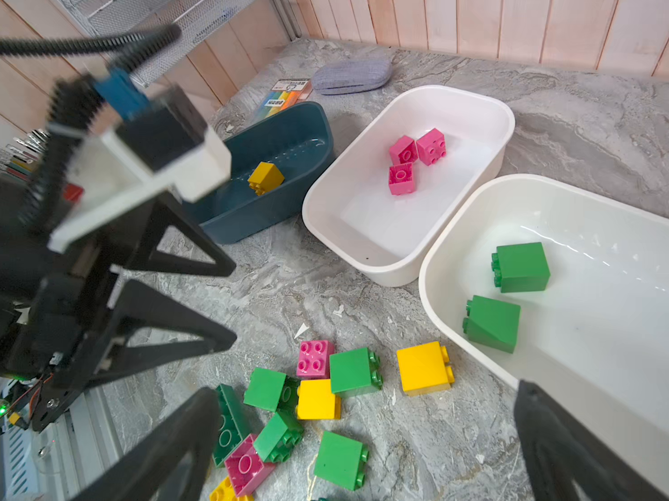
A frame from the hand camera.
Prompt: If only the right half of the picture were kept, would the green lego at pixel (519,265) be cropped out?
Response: no

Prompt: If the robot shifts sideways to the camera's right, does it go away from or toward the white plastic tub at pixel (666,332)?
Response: toward

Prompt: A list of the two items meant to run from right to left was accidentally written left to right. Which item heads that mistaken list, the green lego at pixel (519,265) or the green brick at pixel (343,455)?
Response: the green brick

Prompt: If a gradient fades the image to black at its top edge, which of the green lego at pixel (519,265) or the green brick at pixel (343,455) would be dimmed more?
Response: the green lego

